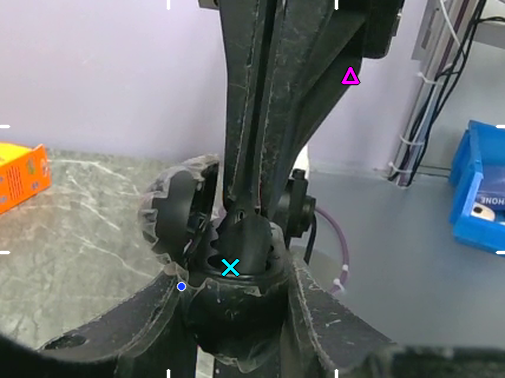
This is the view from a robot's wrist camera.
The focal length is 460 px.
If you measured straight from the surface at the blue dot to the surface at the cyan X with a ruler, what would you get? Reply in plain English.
Straight line: 0.7 inches.
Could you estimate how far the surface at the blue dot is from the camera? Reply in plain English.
The depth is 4.4 inches.
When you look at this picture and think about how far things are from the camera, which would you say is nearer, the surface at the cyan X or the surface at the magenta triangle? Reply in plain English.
The closer one is the surface at the cyan X.
